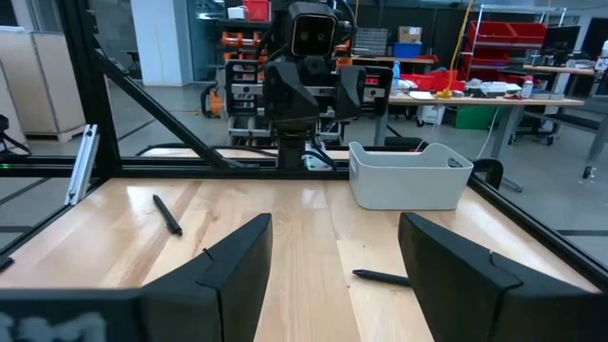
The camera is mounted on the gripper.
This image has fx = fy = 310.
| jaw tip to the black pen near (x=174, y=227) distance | 39.4 cm. |
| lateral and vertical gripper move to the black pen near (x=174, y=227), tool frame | Left 20.1 cm, then down 17.5 cm. |
